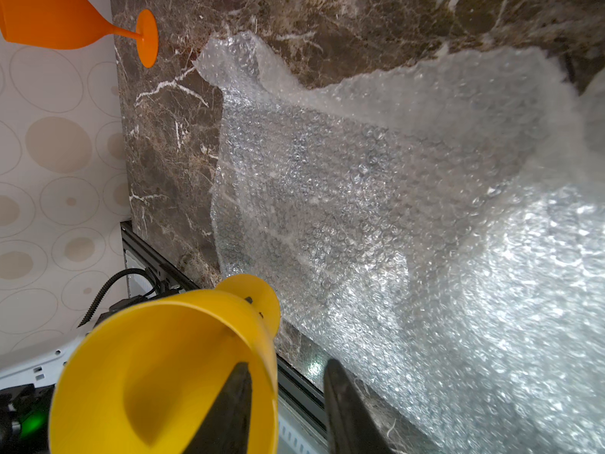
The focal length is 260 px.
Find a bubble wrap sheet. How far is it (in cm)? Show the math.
Location: (434, 201)
Opposite edges: (425, 62), (426, 433)
Apparent size = √((426 - 425)² + (433 - 62)²) = 371 px
Physical size ≈ 29.9 cm
Depth = focal length × physical size / apparent size = 260 × 29.9 / 371 = 21.0 cm
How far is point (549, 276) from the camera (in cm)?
16.6
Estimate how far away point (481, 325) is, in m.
0.196
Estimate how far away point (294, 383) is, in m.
0.351
